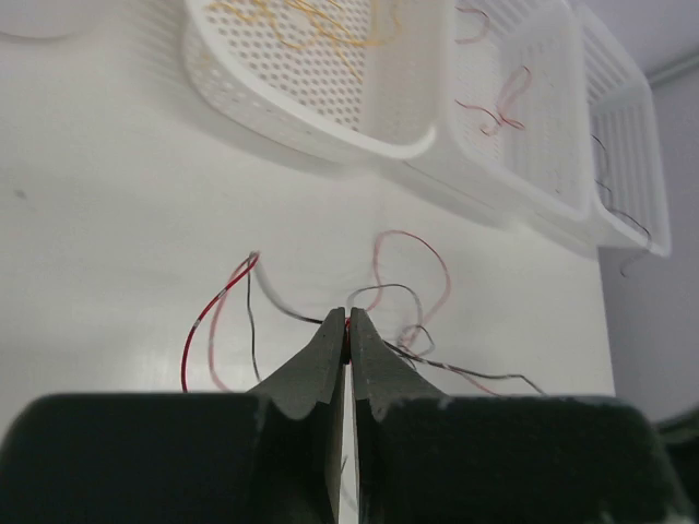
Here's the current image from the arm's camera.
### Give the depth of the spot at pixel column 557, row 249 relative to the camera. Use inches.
25.9 inches

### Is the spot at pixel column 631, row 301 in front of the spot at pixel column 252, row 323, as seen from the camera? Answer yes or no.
No

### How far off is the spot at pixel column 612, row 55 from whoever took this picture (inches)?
27.3 inches

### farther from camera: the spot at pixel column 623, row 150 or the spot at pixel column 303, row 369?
The spot at pixel column 623, row 150

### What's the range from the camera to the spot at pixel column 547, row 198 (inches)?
17.7 inches

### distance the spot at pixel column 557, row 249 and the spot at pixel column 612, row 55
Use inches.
13.8 inches

